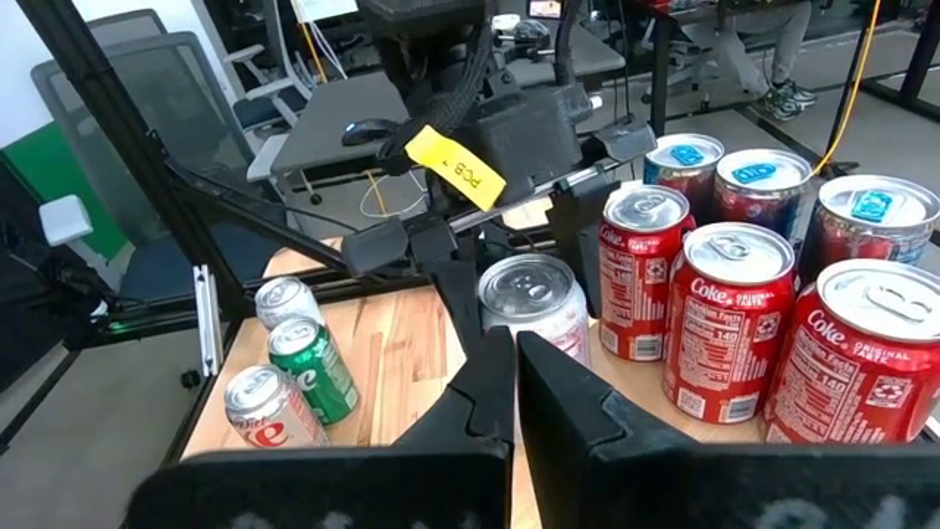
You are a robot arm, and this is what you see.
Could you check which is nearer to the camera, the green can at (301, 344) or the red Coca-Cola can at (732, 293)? red Coca-Cola can
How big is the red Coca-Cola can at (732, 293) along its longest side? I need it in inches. 5.0
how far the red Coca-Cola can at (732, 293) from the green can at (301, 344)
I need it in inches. 15.6
